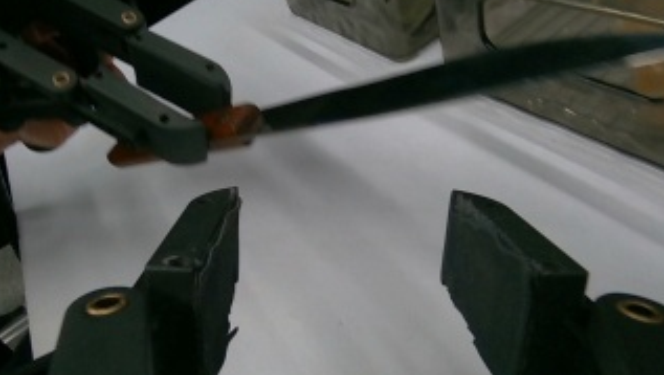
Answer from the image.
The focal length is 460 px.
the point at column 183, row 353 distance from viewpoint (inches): 2.7
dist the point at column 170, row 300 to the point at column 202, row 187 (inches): 8.2
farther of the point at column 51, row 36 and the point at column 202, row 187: point at column 202, row 187
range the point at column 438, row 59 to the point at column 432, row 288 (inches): 6.0
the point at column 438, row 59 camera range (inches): 10.9
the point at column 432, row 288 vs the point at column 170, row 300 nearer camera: point at column 170, row 300
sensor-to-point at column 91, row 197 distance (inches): 11.6
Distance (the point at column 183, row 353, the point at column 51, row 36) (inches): 6.8
